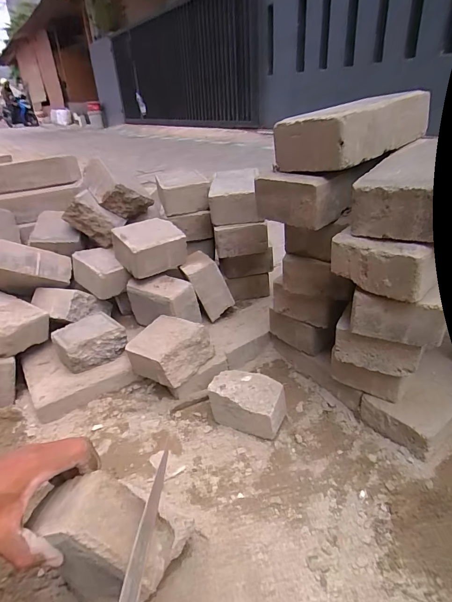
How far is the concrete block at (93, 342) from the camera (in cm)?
67.8
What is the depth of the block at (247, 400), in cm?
57.7
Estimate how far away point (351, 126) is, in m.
0.444
